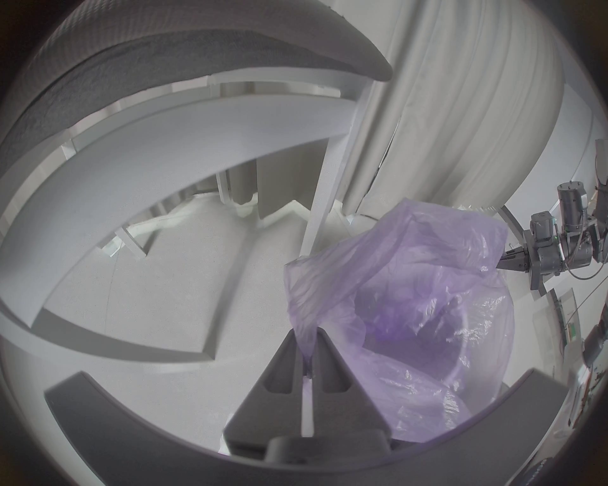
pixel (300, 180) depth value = 50.6 centimetres
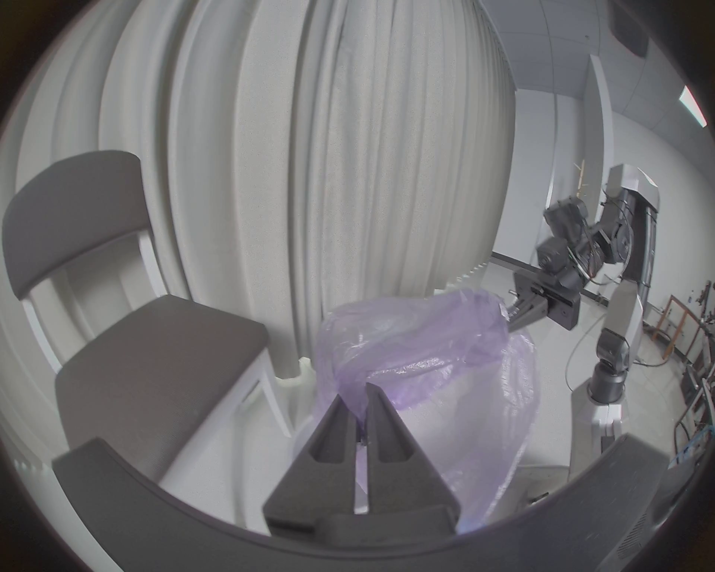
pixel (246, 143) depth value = 33.5 centimetres
